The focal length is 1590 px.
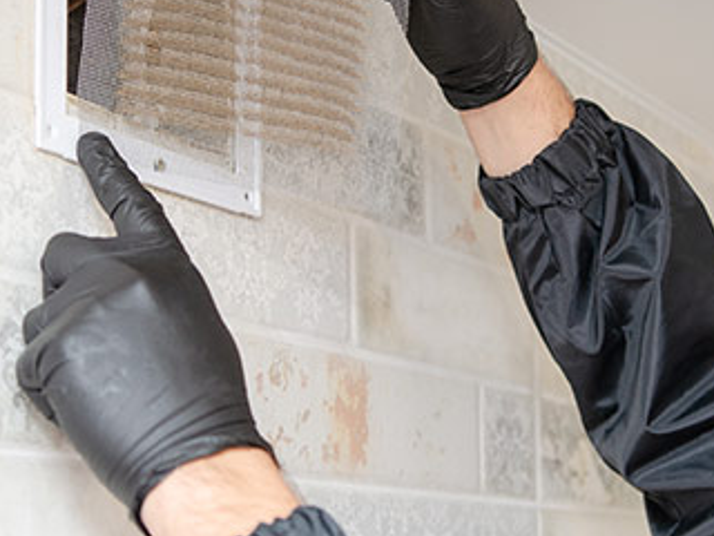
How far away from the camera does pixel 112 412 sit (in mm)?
987

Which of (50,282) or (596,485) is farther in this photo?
(596,485)

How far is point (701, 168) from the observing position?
7.17 ft

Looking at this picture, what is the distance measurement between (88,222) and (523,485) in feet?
2.39

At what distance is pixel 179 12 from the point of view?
1.16 m

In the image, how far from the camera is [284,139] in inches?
49.9

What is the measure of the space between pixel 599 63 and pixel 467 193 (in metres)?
0.32

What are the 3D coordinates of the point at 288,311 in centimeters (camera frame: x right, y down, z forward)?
(-6, 4, 134)

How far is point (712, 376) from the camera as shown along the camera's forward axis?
1.38 metres

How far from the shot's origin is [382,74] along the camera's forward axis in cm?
152

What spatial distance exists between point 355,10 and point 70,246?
0.38 meters

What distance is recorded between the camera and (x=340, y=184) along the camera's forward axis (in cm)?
144

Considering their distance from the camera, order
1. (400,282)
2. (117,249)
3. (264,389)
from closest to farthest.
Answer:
(117,249)
(264,389)
(400,282)

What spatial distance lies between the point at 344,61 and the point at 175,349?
0.39m

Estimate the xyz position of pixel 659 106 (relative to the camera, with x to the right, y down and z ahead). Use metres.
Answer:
(0.39, -0.21, 2.07)

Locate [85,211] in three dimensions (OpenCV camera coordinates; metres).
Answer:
(-0.20, -0.04, 1.14)

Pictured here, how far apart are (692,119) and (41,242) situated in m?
1.25

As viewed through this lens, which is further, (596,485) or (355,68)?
(596,485)

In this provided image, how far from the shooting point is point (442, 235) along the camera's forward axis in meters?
1.62

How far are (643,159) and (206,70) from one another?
39 cm

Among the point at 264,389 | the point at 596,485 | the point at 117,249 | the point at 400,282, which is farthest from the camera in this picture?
the point at 596,485

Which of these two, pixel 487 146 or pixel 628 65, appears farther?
pixel 628 65

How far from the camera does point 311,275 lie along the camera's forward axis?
1.38 meters
